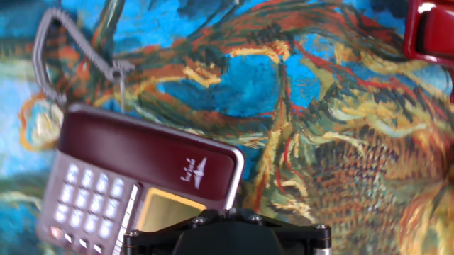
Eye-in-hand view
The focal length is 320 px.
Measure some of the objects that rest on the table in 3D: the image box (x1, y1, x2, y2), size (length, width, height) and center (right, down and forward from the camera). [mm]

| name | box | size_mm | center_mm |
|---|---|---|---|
| red plastic object | [57, 104, 243, 210] | [198, 65, 64] | [-88, 28, 361] |

